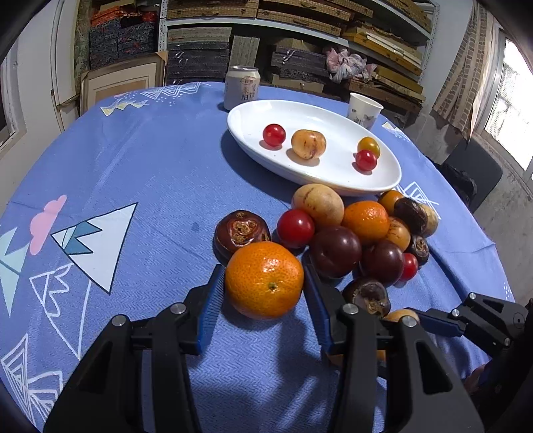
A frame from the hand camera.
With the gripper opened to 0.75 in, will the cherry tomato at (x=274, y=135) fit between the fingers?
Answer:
no
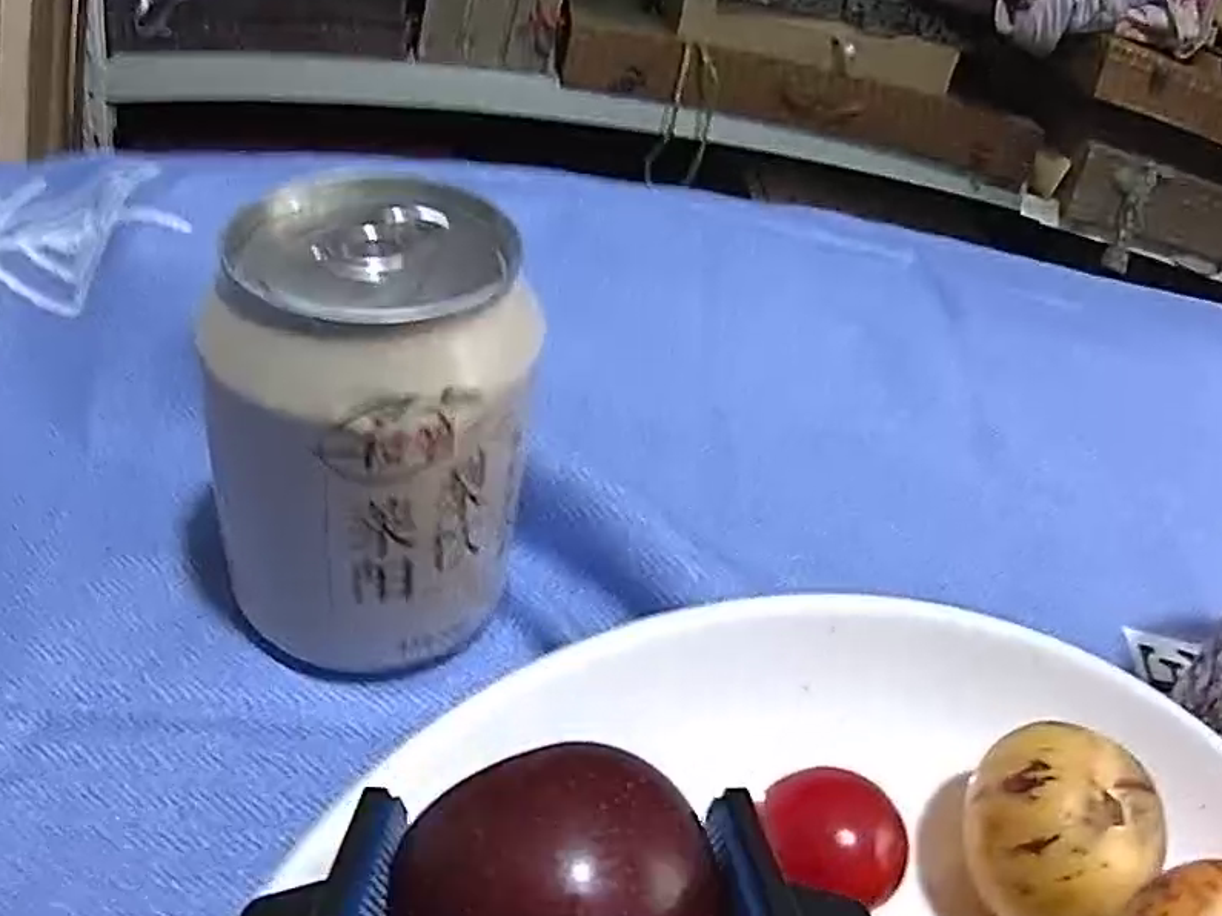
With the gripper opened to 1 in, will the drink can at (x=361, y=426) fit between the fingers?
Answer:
no
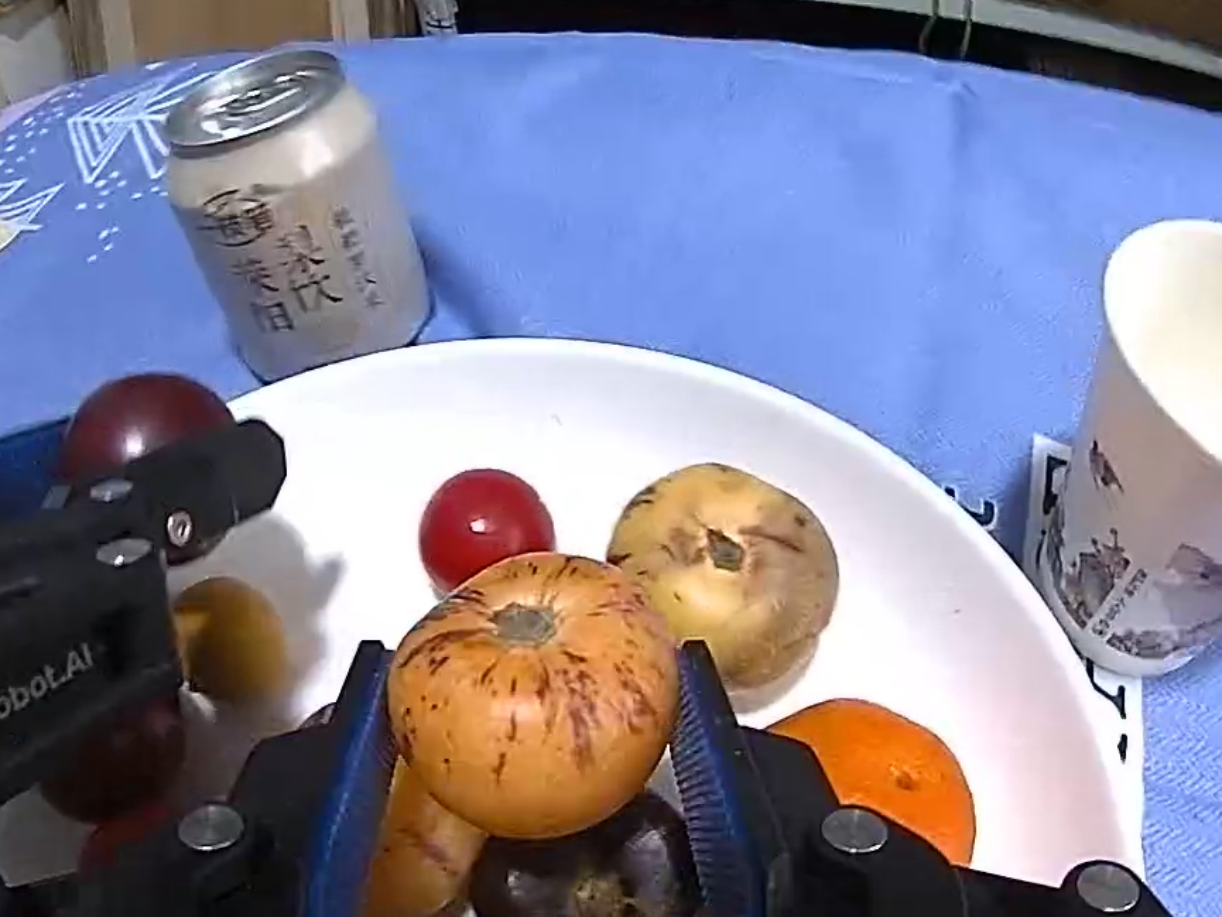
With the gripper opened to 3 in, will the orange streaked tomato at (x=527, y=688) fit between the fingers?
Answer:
yes
